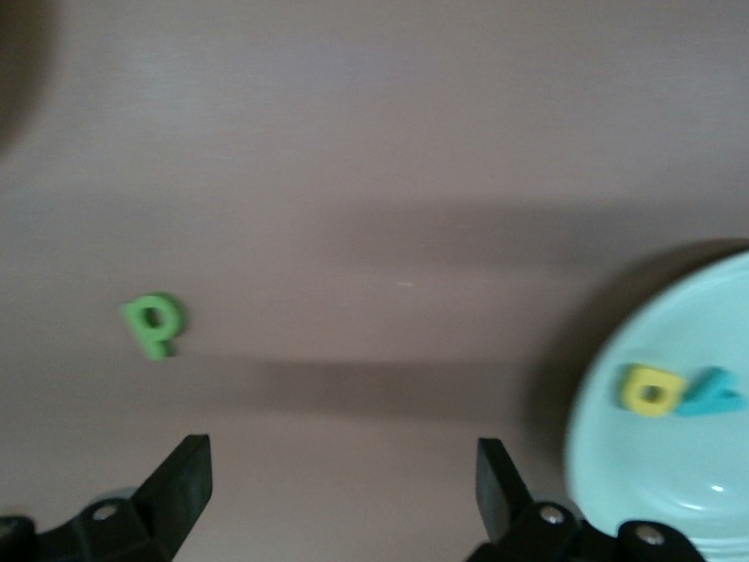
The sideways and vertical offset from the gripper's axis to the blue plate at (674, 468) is 172 mm to the right and 49 mm down.
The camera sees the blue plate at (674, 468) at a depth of 241 mm.
